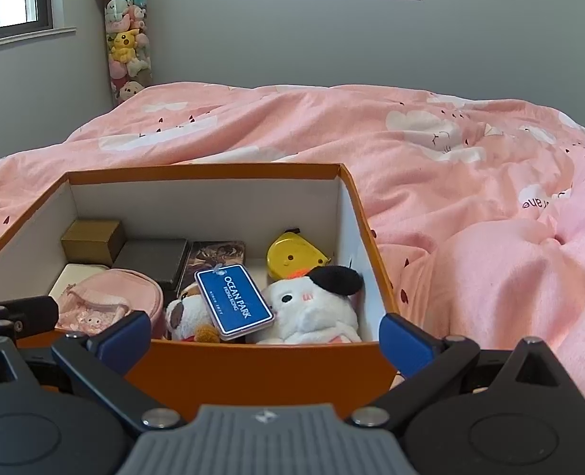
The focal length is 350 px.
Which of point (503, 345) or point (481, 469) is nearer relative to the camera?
point (481, 469)

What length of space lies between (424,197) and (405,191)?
0.029 metres

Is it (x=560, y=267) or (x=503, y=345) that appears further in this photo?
(x=560, y=267)

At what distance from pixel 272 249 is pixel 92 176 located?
20.6 cm

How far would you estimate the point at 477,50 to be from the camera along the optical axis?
5.451 feet

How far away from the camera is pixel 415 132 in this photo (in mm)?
589

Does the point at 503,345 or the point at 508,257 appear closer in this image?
the point at 503,345

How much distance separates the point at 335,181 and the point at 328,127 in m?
0.244

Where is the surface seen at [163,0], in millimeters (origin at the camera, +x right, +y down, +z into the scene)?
(-767, -1459, 1733)

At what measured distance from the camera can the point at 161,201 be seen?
1.149ft

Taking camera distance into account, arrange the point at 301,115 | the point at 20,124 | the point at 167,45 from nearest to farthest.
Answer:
the point at 301,115 → the point at 20,124 → the point at 167,45

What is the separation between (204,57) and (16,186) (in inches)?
70.05

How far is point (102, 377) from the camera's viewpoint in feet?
0.208

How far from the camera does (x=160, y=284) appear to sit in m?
0.311

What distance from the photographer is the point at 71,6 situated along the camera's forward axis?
4.506ft

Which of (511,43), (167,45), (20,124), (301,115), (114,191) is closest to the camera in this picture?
(114,191)

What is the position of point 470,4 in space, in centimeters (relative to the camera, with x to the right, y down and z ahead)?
(105.0, -131.1, 152.7)

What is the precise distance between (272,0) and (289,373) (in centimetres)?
208.7

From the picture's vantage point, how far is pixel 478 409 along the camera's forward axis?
0.055m

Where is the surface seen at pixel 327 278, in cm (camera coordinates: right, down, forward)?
(2.6, 2.9, 25.7)

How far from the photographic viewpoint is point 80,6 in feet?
4.744

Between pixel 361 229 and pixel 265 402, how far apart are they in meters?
0.142

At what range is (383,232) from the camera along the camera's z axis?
0.408 m
